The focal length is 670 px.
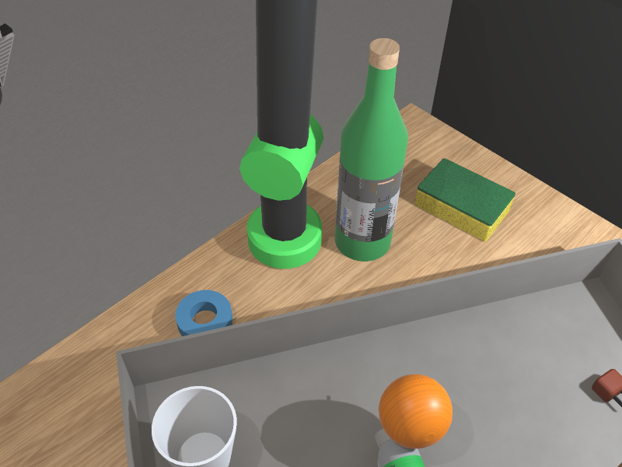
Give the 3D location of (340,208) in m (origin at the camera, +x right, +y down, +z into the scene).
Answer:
(0.036, -0.031, 0.833)

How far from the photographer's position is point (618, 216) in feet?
3.34

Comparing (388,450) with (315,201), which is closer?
(388,450)

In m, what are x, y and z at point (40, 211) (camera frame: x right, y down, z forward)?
(-0.869, -0.071, 2.150)

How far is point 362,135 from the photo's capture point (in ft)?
2.39

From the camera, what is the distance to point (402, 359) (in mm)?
781

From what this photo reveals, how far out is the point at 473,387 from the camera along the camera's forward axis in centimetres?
75.9

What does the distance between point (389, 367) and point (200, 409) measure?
22.3cm

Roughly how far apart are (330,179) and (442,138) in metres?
0.20

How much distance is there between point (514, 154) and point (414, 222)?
288 millimetres

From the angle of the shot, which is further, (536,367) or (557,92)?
(557,92)

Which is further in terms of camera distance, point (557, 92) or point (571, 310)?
point (557, 92)

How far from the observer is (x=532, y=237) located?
909 mm

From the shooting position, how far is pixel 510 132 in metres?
1.08

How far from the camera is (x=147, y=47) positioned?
273.7 cm

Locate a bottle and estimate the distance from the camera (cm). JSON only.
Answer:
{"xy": [372, 161], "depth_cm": 74.2}

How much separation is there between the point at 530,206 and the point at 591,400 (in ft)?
0.97

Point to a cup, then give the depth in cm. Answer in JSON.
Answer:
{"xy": [195, 428], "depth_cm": 70.8}

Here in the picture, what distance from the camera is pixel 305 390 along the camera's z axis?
75.4 centimetres

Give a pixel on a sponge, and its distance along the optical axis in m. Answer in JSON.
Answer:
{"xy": [464, 198], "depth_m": 0.901}
